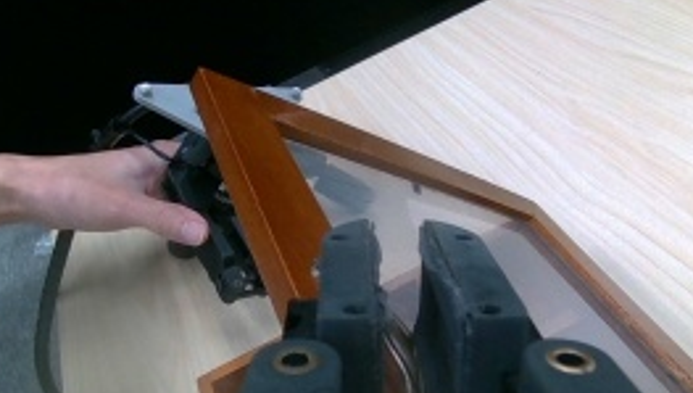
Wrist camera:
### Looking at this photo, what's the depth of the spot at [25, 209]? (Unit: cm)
34.9cm

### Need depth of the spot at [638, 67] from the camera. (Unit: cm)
45.2cm

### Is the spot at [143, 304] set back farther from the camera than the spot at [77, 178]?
yep

